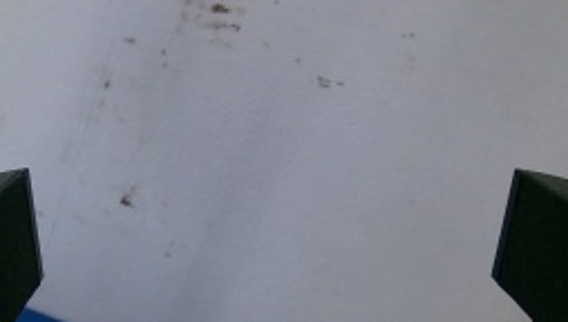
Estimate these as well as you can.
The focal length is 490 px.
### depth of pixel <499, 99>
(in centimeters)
31.3

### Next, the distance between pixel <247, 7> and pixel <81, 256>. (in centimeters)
19.0

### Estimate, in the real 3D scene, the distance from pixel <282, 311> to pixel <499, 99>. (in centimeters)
18.5

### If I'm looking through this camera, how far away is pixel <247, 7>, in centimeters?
30.9

